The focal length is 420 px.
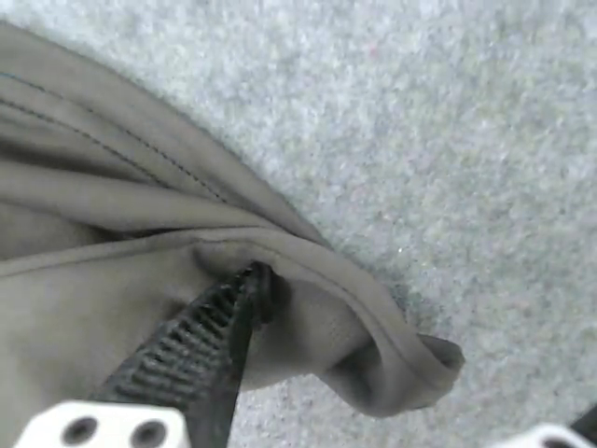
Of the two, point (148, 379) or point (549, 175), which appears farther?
point (549, 175)

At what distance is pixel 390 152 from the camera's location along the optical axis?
0.113 m

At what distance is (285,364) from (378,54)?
8.8 cm

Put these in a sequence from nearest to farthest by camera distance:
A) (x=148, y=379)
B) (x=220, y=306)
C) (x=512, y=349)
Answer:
(x=148, y=379)
(x=220, y=306)
(x=512, y=349)

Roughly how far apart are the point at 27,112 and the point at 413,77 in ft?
0.314

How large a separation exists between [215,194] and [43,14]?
2.31 inches

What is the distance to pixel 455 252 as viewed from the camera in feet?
0.399

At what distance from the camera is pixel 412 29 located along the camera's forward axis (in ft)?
0.343

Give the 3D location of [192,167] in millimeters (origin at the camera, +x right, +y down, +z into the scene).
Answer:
(-26, -13, 109)

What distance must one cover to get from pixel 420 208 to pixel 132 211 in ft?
0.250

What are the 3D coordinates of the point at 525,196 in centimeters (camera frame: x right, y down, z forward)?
(6.4, -0.6, 11.7)

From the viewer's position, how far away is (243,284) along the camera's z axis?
0.115 m

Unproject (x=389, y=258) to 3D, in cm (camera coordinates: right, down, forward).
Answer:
(2.7, 1.1, 12.1)

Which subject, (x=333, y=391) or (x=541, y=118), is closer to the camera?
(x=541, y=118)

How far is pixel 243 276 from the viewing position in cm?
11.6

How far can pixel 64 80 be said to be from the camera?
0.333ft

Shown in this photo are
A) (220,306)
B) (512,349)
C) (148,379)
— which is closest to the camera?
(148,379)

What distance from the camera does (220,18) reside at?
4.04 inches

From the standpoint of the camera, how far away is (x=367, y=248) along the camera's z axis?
120mm

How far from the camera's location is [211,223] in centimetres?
10.9

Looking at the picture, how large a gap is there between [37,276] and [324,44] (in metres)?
0.098

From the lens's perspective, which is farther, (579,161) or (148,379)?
(579,161)

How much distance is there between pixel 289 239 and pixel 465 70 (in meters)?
0.062
